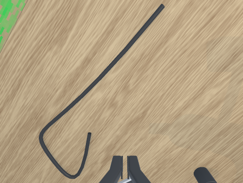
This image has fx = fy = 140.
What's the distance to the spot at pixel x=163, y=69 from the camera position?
209 mm
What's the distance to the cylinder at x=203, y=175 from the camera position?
243 mm
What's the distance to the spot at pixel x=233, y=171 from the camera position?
264 mm
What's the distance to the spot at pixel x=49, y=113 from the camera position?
228 mm
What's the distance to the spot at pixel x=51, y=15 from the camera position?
188 mm
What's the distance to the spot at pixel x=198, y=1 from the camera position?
184 mm
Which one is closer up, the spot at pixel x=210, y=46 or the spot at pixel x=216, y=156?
The spot at pixel x=210, y=46
